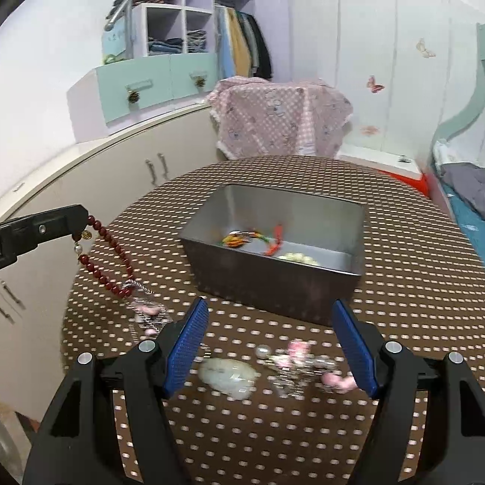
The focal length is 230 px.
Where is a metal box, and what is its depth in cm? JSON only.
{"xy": [322, 228], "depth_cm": 23.3}
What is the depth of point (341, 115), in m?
1.225
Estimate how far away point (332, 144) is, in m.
1.249
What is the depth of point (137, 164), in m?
0.710
